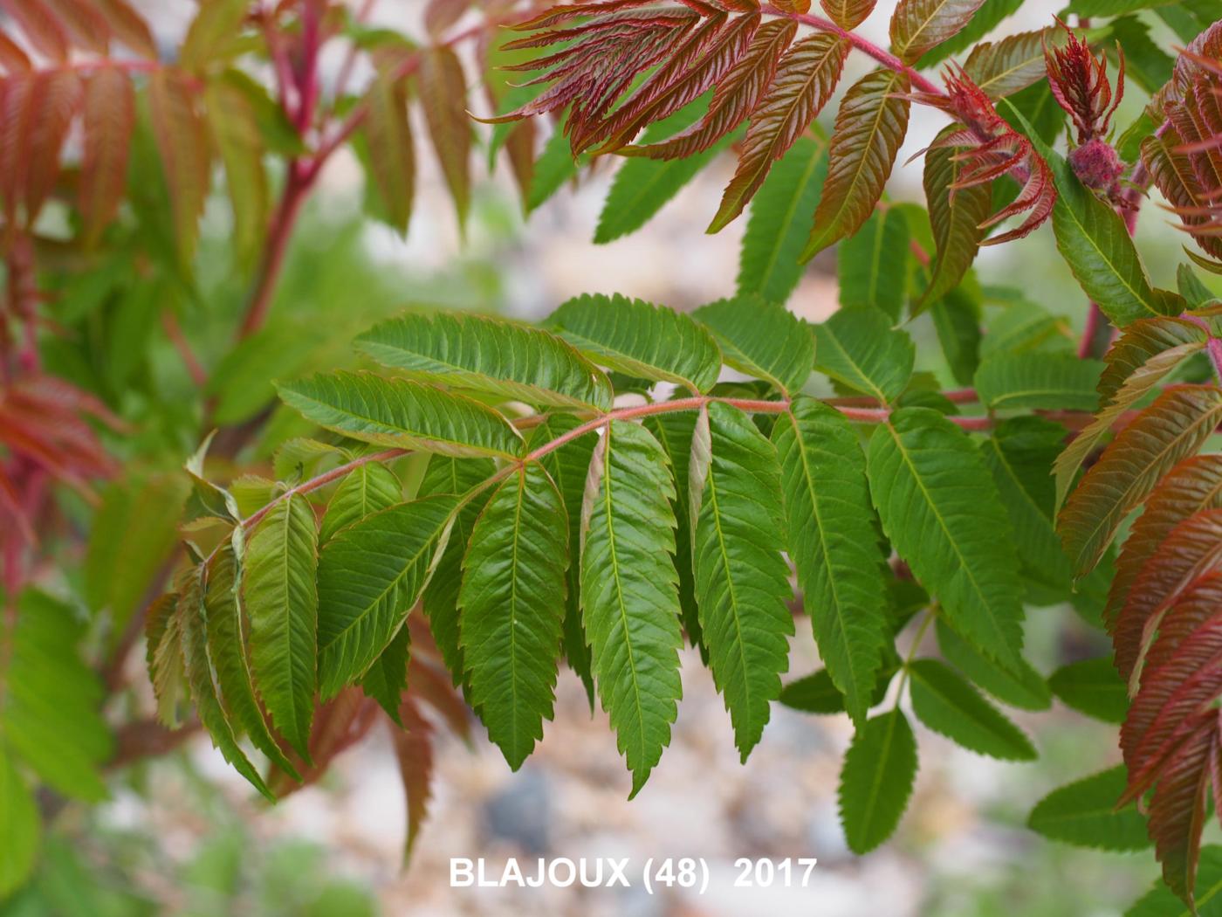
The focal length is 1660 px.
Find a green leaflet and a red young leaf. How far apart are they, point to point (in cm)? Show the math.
Green leaflet: pixel (633, 593), depth: about 32.6 cm
Red young leaf: pixel (782, 116), depth: about 32.1 cm
Gap across the image: about 9.7 cm
Depth gap = 32.6 - 32.1 = 0.5 cm
Straight-line distance = sqrt(gap across the image^2 + depth gap^2) = sqrt(9.7^2 + 0.5^2) = 9.7 cm
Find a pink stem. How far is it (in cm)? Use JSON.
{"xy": [602, 419], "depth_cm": 34.2}
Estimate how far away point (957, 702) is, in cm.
44.4
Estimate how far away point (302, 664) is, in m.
0.315
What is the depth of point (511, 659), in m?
0.326
